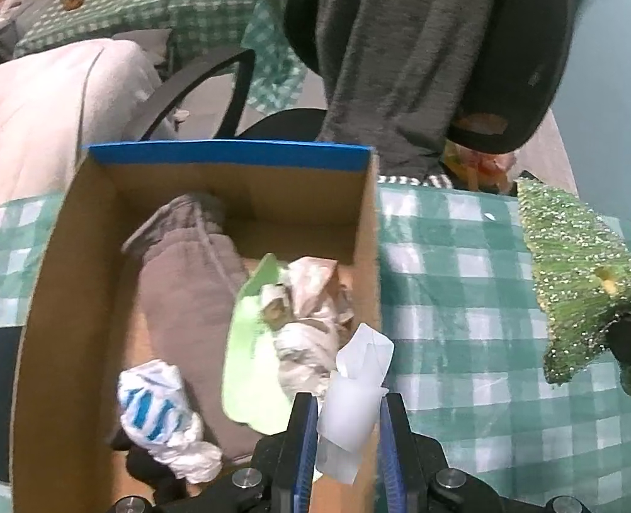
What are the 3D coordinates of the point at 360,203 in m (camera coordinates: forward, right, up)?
(0.313, 0.036, 0.044)

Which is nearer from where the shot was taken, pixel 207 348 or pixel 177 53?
pixel 207 348

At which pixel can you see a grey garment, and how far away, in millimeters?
(410, 18), 501 millimeters

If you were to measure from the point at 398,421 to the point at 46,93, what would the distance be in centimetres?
118.9

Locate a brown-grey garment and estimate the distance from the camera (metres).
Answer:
(184, 283), 0.277 metres

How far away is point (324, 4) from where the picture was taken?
1.768ft

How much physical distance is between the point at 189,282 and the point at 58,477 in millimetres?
189

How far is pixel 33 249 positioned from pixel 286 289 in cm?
30.7

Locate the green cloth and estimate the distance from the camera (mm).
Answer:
[580,270], 111 mm

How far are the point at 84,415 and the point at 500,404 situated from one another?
363 mm

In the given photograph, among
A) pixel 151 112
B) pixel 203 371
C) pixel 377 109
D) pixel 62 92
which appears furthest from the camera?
pixel 62 92

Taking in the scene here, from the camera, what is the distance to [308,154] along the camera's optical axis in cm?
26.8

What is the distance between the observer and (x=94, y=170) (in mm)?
280

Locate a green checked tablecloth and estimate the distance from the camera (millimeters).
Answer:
[473, 346], 317 millimeters

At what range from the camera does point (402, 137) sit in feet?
2.10

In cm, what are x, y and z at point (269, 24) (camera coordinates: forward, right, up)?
(124.6, -18.2, 86.3)

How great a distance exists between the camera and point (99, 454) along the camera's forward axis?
0.27 m

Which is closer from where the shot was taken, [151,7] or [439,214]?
[439,214]

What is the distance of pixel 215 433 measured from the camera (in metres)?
0.26

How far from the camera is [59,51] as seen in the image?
0.93 metres

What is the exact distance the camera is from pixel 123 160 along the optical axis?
0.28 meters

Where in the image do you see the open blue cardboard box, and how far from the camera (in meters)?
(234, 154), 0.273 meters
